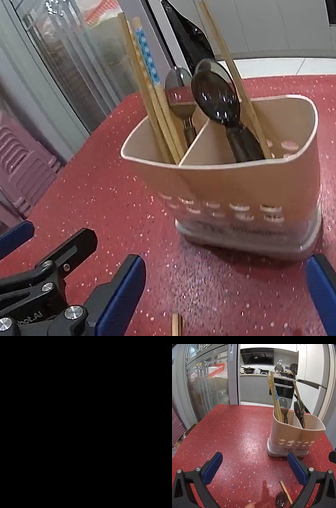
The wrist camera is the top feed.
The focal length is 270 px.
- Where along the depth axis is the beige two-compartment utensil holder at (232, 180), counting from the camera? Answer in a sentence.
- The beige two-compartment utensil holder at (232, 180) lies at roughly 17.2 cm from the camera.
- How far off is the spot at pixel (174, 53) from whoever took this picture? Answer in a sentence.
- Looking through the camera, the spot at pixel (174, 53) is about 63.4 cm away.
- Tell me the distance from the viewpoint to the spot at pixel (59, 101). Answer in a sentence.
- From the lens, the spot at pixel (59, 101) is about 111.5 cm away.
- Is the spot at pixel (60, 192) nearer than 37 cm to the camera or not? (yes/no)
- No
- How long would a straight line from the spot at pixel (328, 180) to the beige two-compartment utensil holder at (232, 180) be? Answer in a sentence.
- Measured in 3D, the distance from the spot at pixel (328, 180) to the beige two-compartment utensil holder at (232, 180) is 16.7 cm.
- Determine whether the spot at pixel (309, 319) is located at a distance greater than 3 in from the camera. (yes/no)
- Yes
